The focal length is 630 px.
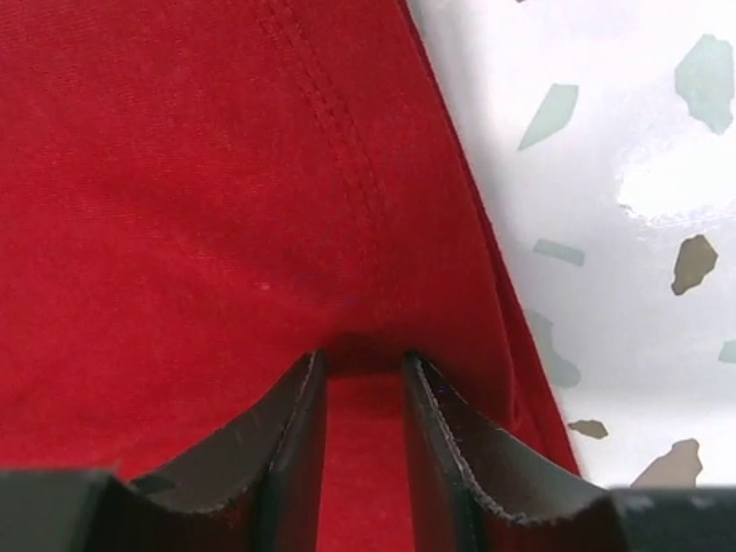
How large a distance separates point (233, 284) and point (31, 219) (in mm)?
58

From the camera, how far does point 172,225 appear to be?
0.485 ft

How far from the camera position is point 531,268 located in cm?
13.5

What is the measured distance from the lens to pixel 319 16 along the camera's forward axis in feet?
0.39

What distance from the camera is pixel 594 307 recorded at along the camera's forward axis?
0.442ft

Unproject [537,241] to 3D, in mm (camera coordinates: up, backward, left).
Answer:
(7, -132, -36)

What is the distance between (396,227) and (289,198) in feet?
0.08

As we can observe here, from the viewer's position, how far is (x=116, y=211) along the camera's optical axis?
15.1 centimetres

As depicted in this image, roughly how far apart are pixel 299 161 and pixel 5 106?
2.81 inches

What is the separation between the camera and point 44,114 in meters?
0.14

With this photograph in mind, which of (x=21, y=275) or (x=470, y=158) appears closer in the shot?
(x=470, y=158)

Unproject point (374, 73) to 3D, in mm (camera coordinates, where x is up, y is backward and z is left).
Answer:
(39, -122, -1)

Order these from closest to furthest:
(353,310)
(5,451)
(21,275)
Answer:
(353,310) → (21,275) → (5,451)

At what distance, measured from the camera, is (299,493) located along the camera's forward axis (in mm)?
98

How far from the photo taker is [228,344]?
0.16m

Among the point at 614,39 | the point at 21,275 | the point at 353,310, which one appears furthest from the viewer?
the point at 21,275

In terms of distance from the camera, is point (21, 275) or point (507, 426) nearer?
point (507, 426)

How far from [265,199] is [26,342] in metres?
0.10

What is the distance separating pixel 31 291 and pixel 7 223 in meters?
0.02

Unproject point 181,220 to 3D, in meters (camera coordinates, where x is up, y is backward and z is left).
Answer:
(0.013, -0.147, 0.043)

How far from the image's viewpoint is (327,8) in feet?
0.39

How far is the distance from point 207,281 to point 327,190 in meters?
0.04
